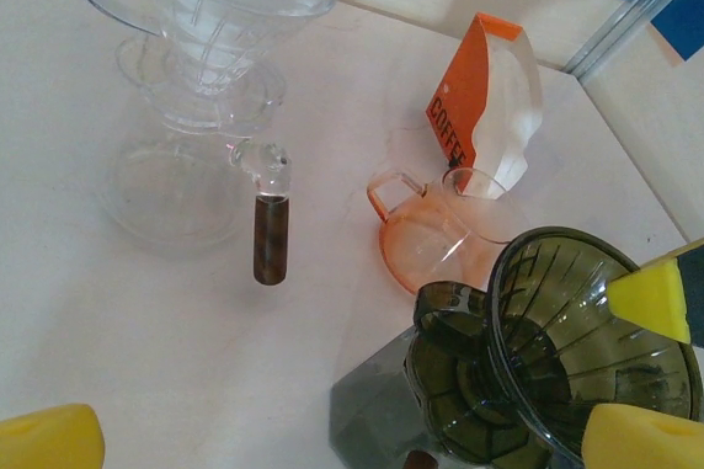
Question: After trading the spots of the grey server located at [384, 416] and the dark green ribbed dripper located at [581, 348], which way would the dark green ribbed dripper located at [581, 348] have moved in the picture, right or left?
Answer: left

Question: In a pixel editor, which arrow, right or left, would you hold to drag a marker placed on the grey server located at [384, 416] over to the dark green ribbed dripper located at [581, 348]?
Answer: right

